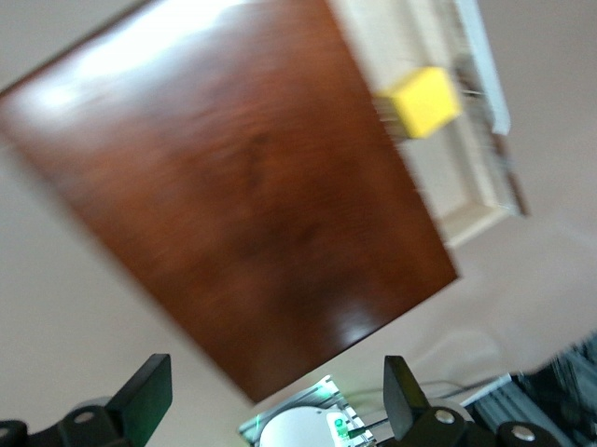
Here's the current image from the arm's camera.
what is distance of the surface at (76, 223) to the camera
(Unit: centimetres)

27.7 centimeters.

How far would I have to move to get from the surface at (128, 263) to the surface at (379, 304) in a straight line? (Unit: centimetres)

23.5 centimeters.

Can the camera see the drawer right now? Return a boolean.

True

